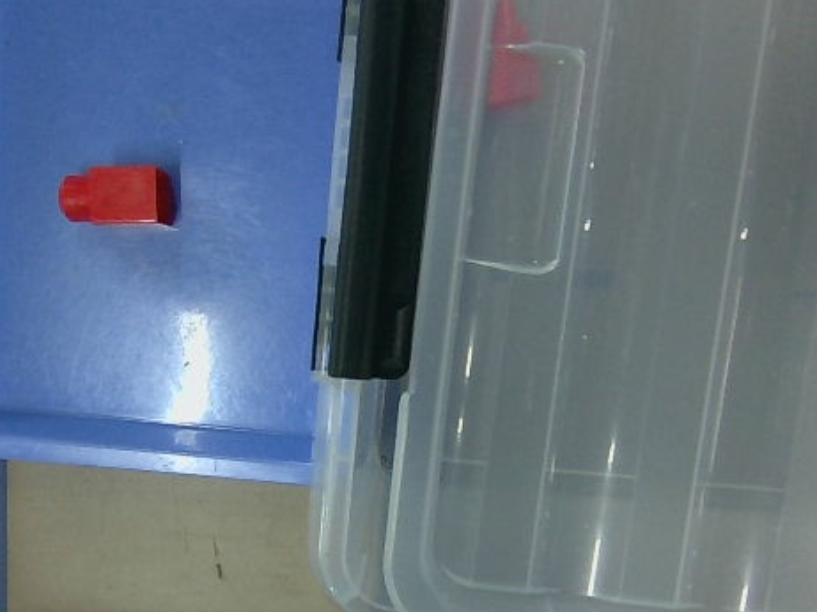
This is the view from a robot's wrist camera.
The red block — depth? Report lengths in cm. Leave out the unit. 45.7
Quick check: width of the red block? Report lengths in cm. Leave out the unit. 3.2
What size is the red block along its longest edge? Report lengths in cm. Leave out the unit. 6.3
